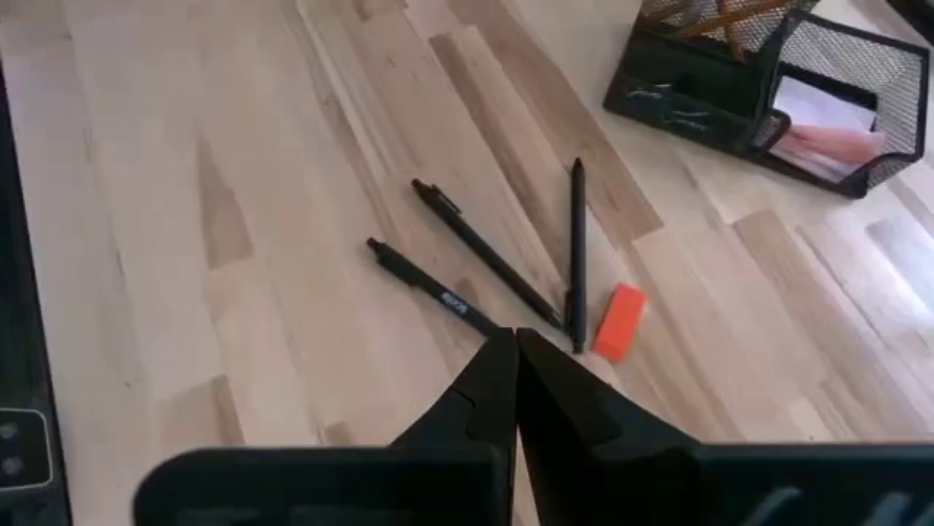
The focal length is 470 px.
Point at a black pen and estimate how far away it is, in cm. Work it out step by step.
Pixel: (432, 196)
Endpoints: (415, 180), (561, 326)
Span in the image = √((561 − 415)² + (326 − 180)²) = 206 px
Real span ≈ 14.0 cm
Distance = focal length × real span ÷ span in the image = 470 × 14.0 ÷ 206 = 31.9 cm
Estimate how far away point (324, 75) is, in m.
0.372
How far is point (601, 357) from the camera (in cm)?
29.9
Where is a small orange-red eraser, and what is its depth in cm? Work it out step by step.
Pixel: (628, 301)
Endpoints: (606, 357), (634, 288)
Span in the image = √((634 − 606)² + (357 − 288)²) = 74 px
Real span ≈ 5.0 cm
Distance = focal length × real span ÷ span in the image = 470 × 5.0 ÷ 74 = 31.8 cm
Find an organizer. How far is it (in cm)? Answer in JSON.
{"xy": [695, 81], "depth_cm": 36.6}
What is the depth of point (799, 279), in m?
0.325
